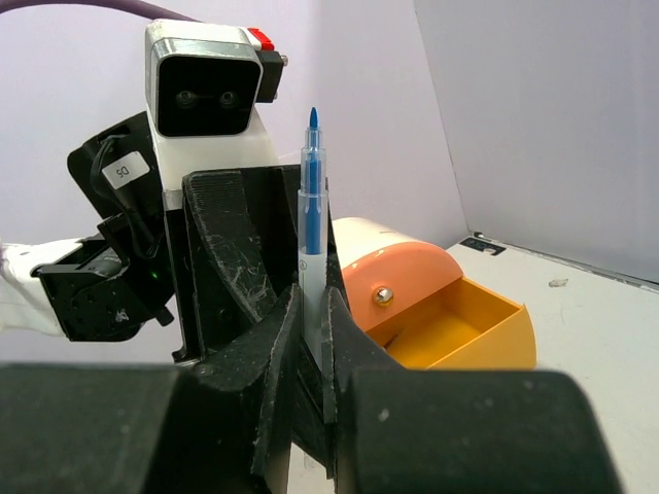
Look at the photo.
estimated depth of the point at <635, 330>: 53.6 centimetres
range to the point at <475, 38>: 69.7 centimetres
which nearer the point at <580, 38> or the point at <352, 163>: the point at <580, 38>
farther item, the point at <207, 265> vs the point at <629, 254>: the point at <629, 254>
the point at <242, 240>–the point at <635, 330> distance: 59.3 centimetres
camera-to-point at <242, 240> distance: 16.2 centimetres
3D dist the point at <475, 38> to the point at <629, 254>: 44.4 centimetres
